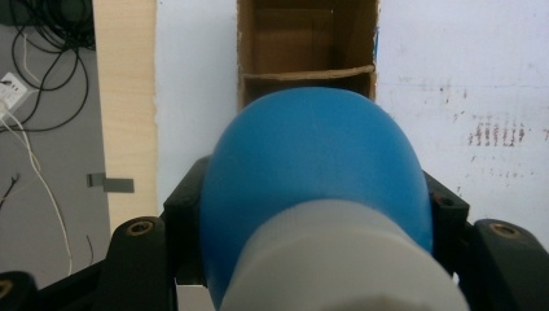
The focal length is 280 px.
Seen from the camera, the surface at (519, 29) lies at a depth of 35.3 cm.
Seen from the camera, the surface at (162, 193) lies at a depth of 41.3 cm.
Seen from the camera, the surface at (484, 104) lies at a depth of 36.7 cm.
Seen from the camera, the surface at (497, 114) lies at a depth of 36.9 cm.
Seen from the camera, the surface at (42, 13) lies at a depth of 102.4 cm.
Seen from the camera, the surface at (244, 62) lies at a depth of 22.1 cm.
